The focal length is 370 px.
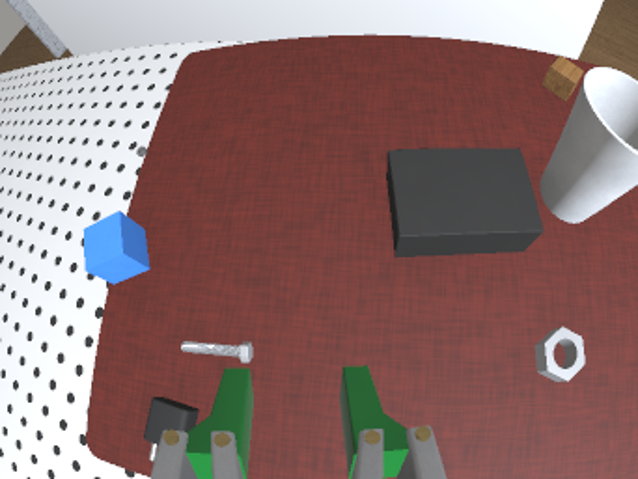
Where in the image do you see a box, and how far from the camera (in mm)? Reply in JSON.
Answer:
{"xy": [461, 202], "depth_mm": 227}

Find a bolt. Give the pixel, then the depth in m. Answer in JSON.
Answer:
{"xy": [221, 349], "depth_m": 0.240}

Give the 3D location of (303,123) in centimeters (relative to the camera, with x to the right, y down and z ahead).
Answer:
(-1.3, -10.3, 31.7)

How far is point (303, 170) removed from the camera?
0.976ft

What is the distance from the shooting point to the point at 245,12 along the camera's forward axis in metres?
0.72

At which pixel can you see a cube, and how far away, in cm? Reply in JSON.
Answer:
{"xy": [114, 248], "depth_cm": 24.9}

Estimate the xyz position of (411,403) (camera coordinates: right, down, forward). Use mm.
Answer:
(62, 106, 220)

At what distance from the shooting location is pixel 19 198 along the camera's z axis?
0.35 metres

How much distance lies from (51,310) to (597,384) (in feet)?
1.55

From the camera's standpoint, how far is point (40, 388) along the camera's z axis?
0.25m

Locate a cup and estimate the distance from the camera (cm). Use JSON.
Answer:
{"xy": [597, 153], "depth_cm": 17.5}

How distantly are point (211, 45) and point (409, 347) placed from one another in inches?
15.28

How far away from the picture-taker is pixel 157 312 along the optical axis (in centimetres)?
26.7

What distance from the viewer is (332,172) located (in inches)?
11.54

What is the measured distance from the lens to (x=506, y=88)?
30.9 centimetres

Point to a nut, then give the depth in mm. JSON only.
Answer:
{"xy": [571, 355], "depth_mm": 207}

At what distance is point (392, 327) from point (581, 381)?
0.15m

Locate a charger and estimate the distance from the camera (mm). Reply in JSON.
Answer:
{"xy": [166, 420], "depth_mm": 212}

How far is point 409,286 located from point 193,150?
0.741 feet

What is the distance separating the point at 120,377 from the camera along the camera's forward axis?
250 millimetres
